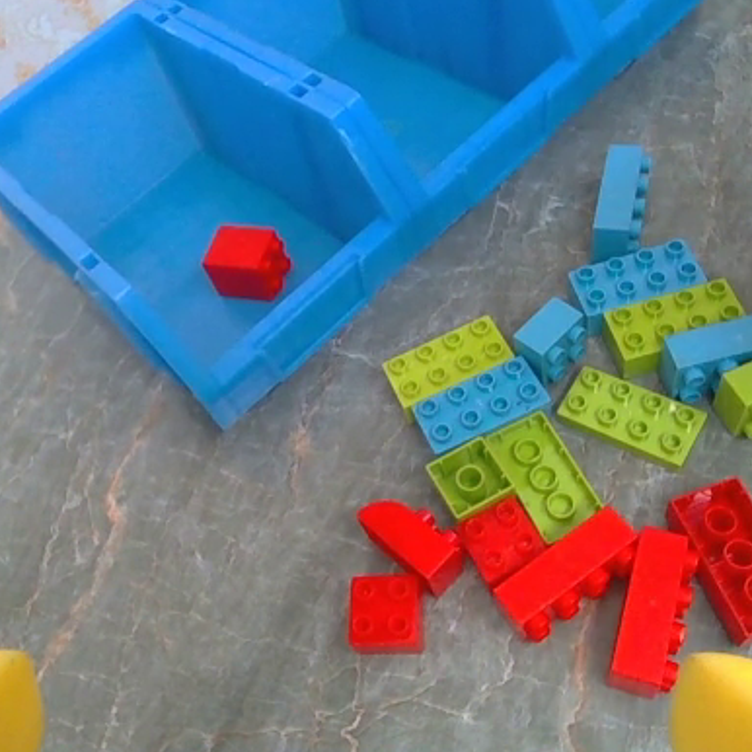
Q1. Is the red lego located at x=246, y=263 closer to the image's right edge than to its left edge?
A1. No.

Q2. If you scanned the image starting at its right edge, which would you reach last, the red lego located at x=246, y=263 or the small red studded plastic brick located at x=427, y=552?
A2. The red lego.

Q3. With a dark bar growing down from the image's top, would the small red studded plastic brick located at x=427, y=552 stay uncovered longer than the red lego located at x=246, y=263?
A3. Yes.

